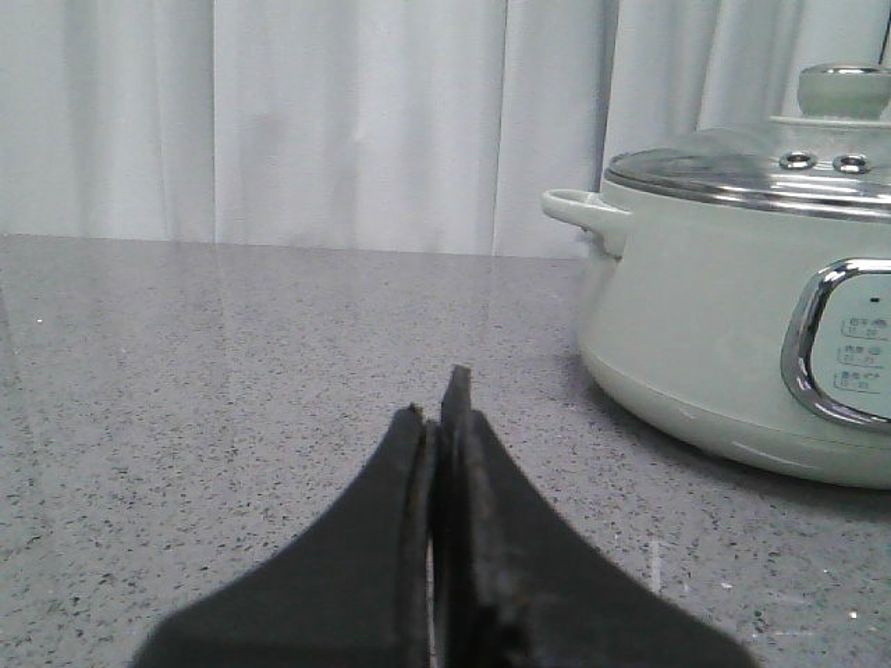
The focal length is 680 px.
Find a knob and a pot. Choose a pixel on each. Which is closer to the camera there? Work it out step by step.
Knob: at (845, 88), depth ≈ 35.3 cm
Pot: at (738, 320), depth ≈ 30.6 cm
Depths: 30.6 < 35.3
Closer: pot
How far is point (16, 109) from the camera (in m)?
0.73
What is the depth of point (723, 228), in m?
0.30
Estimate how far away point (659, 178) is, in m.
0.34
